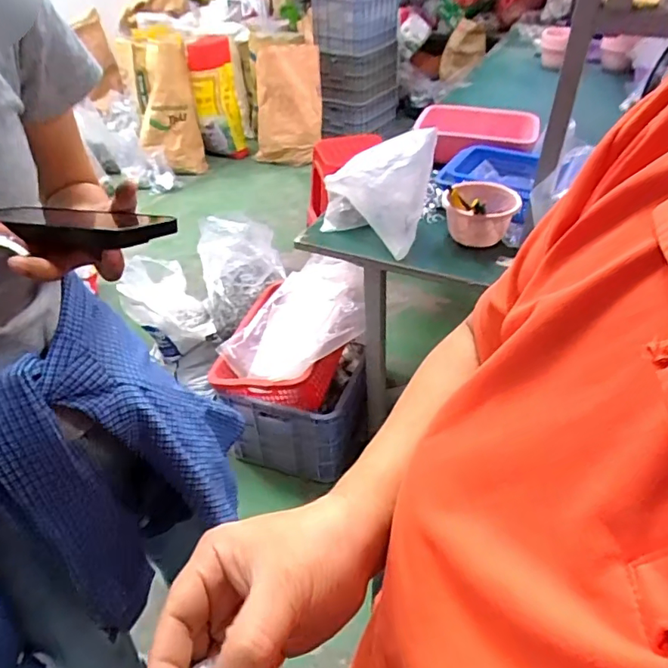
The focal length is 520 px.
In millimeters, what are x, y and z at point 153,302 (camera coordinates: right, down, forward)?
(-537, -93, 1534)

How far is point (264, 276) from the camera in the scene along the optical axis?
1.562 metres

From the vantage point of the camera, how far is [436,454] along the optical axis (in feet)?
0.810

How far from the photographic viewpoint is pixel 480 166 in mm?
1095

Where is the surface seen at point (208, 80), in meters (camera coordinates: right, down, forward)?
(-0.505, -1.025, 2.082)

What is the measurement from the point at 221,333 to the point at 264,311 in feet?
0.627

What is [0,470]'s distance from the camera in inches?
17.86

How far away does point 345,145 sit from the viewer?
180.4 centimetres

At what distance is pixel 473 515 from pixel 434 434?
0.172 ft

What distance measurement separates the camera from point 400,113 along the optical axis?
2465 millimetres

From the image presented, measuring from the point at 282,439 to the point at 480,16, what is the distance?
2.048 meters

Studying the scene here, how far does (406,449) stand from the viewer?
0.976 ft

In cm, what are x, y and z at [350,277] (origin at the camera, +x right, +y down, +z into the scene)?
(4.3, -14.8, 135.6)

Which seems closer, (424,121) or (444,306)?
(424,121)

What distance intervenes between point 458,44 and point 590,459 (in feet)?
8.418

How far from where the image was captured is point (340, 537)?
0.824 ft

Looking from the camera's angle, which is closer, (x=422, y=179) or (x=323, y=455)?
(x=422, y=179)

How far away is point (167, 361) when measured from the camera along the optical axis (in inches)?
61.28

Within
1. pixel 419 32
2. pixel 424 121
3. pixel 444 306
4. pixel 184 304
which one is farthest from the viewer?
pixel 419 32

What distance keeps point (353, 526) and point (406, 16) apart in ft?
7.583

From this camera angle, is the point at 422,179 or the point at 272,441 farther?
the point at 272,441

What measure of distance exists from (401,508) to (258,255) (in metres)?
1.388

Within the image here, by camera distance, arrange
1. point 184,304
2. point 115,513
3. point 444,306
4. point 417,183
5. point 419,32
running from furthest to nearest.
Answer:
point 419,32 > point 444,306 > point 184,304 > point 417,183 > point 115,513
